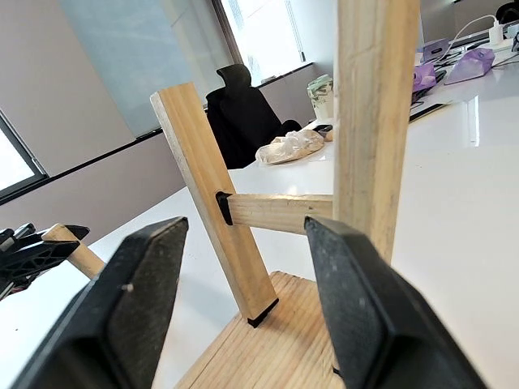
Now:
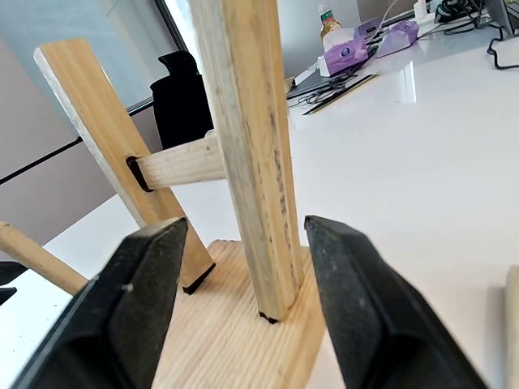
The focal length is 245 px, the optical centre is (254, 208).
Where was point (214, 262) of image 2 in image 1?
[277, 298]
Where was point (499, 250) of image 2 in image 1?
out of view
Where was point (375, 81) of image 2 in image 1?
[443, 111]
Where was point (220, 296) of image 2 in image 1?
[287, 337]
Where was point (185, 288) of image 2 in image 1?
[250, 320]
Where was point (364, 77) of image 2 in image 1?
[431, 105]
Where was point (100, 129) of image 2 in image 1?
[199, 167]
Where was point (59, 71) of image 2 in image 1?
[172, 114]
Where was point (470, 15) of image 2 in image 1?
out of view
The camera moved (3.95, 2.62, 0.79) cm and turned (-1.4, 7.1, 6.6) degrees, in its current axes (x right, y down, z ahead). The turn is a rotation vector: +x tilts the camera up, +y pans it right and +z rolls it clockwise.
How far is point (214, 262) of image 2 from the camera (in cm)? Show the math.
Same point in image 1: (277, 298)
Lens distortion: small
Without the rotation = (277, 298) rotated by (1.4, -7.1, -6.6) degrees = (256, 289)
Disparity in x = 256 - 214 = 42 px
Pixels from centre = 256 - 254 = 2 px
Depth = (focal length · move right - pixels from centre · move ahead) / disparity = (245 · 3.95 - 2 · 0.79) / 42 = (967.75 - 1.58) / 42 = 966.17 / 42 = 23.0 cm
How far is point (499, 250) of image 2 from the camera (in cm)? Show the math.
Same point in image 1: out of view, so can't triangulate
Depth by eye ≈ 15.2 cm
